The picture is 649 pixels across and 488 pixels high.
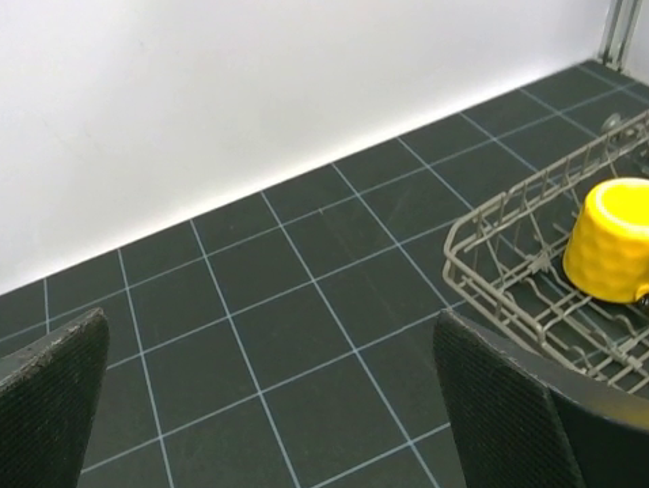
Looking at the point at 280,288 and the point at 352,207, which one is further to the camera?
the point at 352,207

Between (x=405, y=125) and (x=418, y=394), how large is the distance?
0.433m

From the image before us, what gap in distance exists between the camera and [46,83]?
55.7cm

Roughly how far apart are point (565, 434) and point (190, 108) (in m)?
0.622

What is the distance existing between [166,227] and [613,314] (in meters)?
0.530

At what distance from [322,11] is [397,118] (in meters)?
0.200

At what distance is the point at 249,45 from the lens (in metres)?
0.630

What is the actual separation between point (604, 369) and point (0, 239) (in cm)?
67.8

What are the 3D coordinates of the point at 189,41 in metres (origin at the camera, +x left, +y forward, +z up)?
(0.153, 0.599, 0.229)

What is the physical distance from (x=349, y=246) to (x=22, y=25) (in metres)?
0.419

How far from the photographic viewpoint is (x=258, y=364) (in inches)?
21.06

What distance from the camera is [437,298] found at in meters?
0.568

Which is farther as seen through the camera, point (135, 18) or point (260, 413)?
point (135, 18)

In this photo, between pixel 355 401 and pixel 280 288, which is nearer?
pixel 355 401

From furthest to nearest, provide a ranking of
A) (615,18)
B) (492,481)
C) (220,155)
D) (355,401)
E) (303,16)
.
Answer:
(615,18) > (220,155) > (303,16) > (355,401) > (492,481)

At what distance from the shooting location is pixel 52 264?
0.681 meters

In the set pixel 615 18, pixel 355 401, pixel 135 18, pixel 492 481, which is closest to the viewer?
pixel 492 481

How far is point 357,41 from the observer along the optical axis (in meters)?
0.690

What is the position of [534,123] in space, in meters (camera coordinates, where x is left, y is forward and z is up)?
(-0.288, 0.764, 0.166)

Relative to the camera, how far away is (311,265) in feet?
2.049

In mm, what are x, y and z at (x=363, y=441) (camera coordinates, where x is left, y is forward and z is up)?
(-34, 466, -173)

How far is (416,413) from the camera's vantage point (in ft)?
1.570

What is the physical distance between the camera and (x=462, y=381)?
13.2 cm
